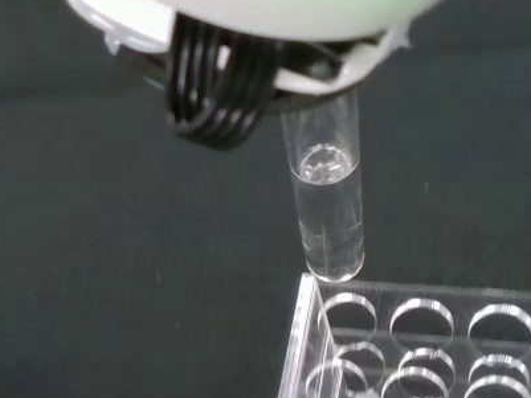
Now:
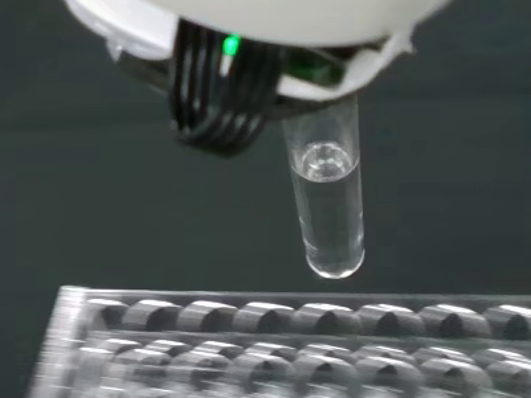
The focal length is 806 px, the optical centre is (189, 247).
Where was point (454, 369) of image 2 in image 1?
out of view
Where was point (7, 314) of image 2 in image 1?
[204, 295]
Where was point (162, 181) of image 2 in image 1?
[385, 138]
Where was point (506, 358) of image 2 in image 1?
out of view
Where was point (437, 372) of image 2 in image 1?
out of view
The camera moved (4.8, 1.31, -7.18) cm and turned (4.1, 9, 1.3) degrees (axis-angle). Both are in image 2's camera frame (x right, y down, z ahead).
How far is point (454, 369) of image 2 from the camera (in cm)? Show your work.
Match in image 1: out of view, so can't triangulate
Estimated depth ~ 37.9 cm
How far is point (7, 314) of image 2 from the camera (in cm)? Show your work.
Match in image 1: (204, 295)
Lens distortion: small
With the camera's turn undone = (204, 295) rotated by (-4.1, -9, -1.3) degrees = (78, 355)
Parallax in x = 78 - 7 = 71 px
Pixels from centre = 78 - 189 = -111 px
Depth = (focal length * move right - pixels from centre * move ahead) / parallax = (806 * 4.8 - (-111) * (-7.18)) / 71 = (3868.8 - 796.98) / 71 = 3071.82 / 71 = 43.3 cm
